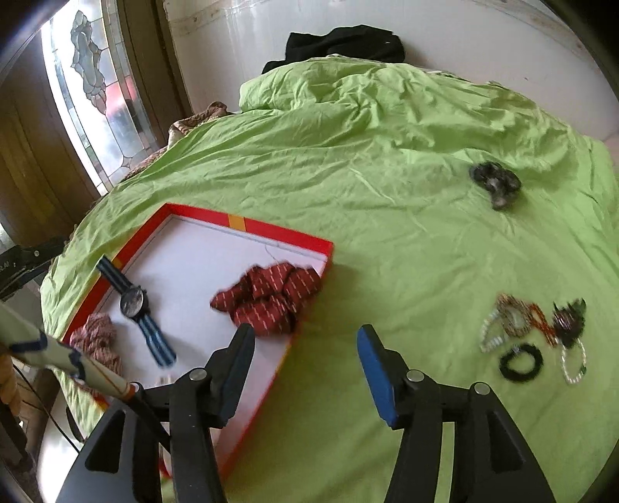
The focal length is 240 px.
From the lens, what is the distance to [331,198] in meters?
0.325

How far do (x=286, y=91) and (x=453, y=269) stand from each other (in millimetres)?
553

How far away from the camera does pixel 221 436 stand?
0.490 feet

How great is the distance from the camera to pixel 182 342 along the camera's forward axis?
0.201 m

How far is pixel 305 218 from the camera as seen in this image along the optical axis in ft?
1.004

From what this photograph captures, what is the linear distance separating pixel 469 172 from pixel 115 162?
1.189m

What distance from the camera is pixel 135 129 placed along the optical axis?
0.701 metres

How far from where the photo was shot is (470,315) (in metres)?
0.197

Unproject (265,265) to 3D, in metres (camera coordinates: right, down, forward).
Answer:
(-0.043, 0.000, 0.257)

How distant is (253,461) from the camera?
13.6 centimetres

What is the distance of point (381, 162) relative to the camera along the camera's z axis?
0.380 m

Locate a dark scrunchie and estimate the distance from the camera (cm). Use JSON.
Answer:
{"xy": [495, 182], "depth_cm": 27.0}

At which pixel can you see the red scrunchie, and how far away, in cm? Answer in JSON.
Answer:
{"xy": [271, 302], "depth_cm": 18.4}

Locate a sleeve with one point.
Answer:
[39,348]

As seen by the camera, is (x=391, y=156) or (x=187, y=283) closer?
(x=187, y=283)

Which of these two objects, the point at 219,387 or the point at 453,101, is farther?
the point at 453,101

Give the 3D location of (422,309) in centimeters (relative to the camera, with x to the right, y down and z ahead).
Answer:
(11.4, 4.2, 21.0)

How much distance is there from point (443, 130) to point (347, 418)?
49.1cm

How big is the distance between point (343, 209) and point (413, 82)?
358 millimetres

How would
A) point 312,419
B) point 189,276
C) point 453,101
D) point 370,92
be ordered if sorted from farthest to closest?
1. point 370,92
2. point 453,101
3. point 189,276
4. point 312,419
